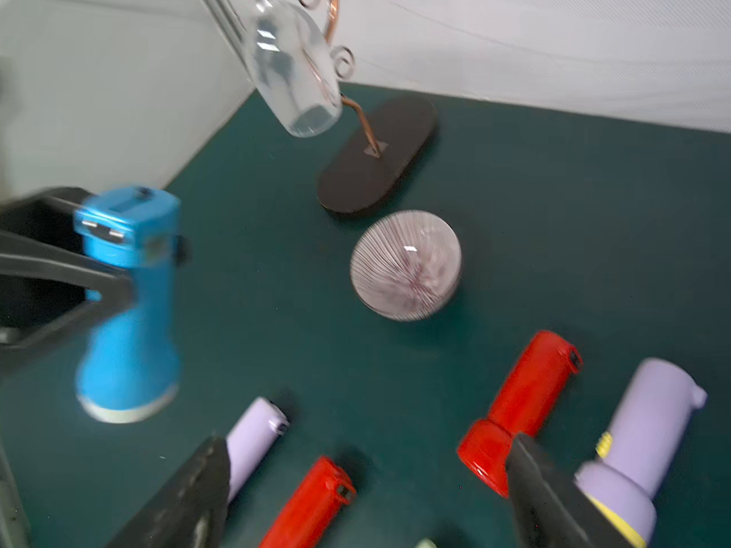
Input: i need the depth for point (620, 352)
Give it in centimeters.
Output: 33.8
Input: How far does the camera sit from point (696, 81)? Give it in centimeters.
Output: 39.2
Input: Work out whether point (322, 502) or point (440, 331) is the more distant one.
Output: point (440, 331)
